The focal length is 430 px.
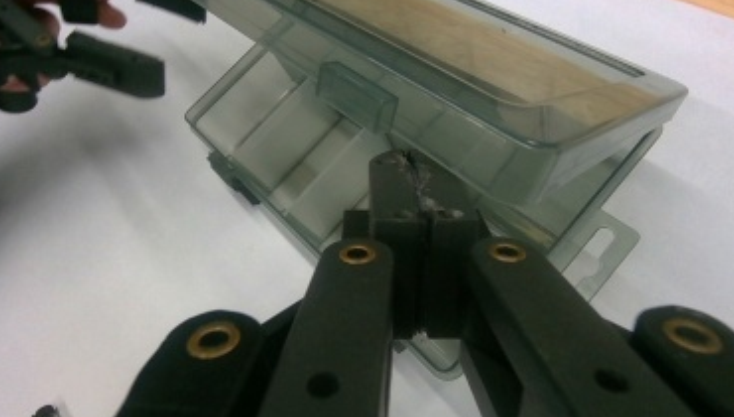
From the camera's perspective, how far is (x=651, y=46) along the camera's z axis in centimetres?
21.6

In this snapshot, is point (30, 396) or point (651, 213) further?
point (30, 396)

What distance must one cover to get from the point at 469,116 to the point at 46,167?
1.200 ft

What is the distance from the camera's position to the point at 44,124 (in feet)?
1.17

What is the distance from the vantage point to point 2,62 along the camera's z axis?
18.4 cm

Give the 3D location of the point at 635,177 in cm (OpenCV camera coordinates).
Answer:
(12.3, -1.4, 19.5)

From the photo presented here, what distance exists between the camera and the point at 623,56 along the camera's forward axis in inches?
8.60

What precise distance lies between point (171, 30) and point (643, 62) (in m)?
0.34

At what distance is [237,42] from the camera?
12.61 inches

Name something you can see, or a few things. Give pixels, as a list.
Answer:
- latch (356, 96)

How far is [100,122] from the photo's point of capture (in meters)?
0.33

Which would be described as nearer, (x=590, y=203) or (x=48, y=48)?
(x=590, y=203)

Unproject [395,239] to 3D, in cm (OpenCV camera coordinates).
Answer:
(0.6, 0.6, 8.3)

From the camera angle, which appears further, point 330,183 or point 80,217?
point 80,217

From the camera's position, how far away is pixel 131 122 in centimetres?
32.2

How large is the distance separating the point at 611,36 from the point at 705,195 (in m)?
0.10

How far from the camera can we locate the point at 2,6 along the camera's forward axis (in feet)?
0.63

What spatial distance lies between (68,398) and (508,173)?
278 mm
